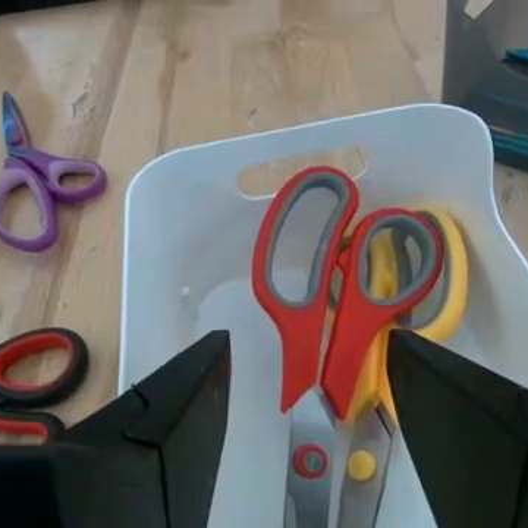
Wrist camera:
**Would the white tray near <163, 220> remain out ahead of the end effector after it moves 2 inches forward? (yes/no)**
yes

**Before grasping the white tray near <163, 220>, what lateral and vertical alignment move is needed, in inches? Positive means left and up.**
(+2.0, +0.2)

